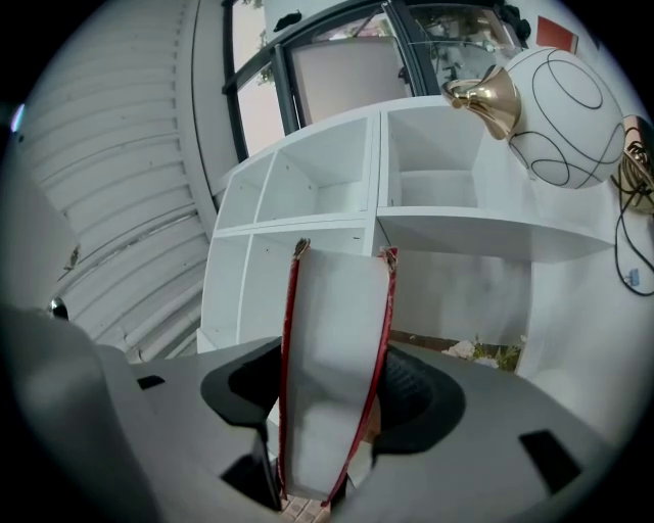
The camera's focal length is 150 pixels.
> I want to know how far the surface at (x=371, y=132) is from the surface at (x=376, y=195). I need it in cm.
Around 17.4 cm, point to point.
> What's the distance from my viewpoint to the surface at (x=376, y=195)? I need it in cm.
I'd estimate 24.3 cm.
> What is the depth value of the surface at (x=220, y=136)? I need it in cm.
111.0 cm from the camera.
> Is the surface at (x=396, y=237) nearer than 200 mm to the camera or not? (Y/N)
N
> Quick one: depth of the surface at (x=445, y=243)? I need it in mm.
It's 288 mm away.
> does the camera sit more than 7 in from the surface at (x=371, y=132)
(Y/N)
Y
